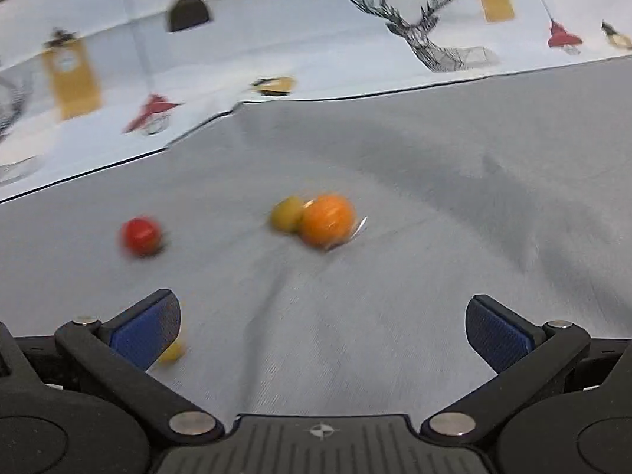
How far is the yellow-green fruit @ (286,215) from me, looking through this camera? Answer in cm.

32.2 centimeters

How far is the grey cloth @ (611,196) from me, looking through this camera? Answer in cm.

31.1 centimeters

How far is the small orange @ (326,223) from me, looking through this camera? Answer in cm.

29.7 centimeters

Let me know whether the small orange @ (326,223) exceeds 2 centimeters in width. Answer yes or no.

Yes

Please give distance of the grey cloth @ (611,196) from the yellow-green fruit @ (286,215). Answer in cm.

26.5 centimeters

